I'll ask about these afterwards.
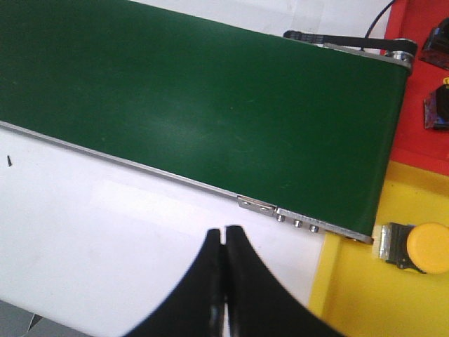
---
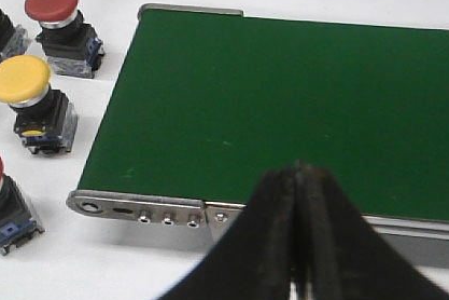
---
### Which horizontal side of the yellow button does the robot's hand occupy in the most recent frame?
Right.

